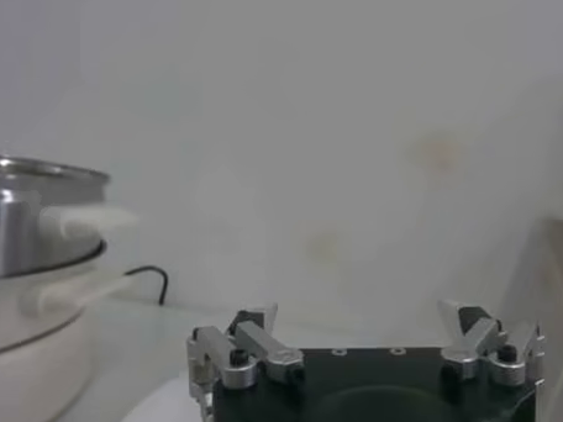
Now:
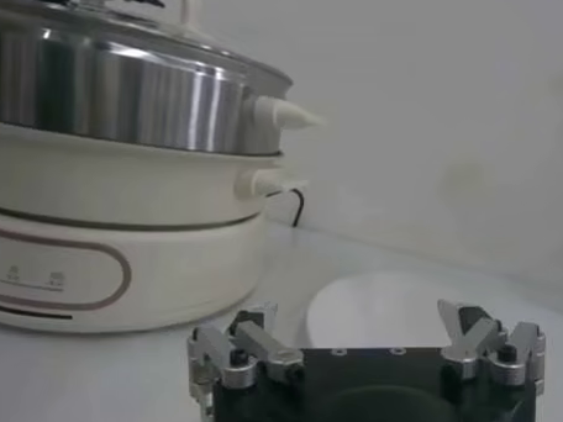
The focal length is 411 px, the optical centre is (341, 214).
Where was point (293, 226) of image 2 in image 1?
[159, 304]
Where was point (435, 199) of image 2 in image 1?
[301, 266]
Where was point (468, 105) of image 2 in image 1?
[325, 174]
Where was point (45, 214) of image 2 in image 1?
out of view
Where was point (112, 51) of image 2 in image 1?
out of view
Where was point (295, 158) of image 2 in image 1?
[156, 233]
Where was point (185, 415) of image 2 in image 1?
out of view
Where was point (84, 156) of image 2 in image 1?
out of view
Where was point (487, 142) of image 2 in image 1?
[346, 208]
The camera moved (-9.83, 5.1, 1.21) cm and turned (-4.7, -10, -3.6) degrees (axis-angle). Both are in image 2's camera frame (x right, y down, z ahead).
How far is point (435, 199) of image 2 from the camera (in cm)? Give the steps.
Same point in image 1: (301, 266)
Lens distortion: small
Corrected for the turn = (301, 266) rotated by (4.7, 10, 3.6) degrees = (371, 232)
Shift in x = 371 - 435 = -64 px
Pixels from centre = 371 - 341 = 30 px
Depth = (focal length * move right - pixels from centre * move ahead) / shift = (411 * (-9.83) - 30 * 1.21) / (-64) = (-4040.13 - 36.3) / (-64) = -4076.43 / (-64) = 63.7 cm
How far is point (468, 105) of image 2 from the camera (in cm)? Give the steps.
Same point in image 1: (325, 174)
Lens distortion: small
Corrected for the turn = (325, 174) rotated by (4.7, 10, 3.6) degrees = (401, 140)
Shift in x = 401 - 468 = -67 px
Pixels from centre = 401 - 341 = 60 px
Depth = (focal length * move right - pixels from centre * move ahead) / shift = (411 * (-9.83) - 60 * 1.21) / (-67) = (-4040.13 - 72.6) / (-67) = -4112.73 / (-67) = 61.4 cm
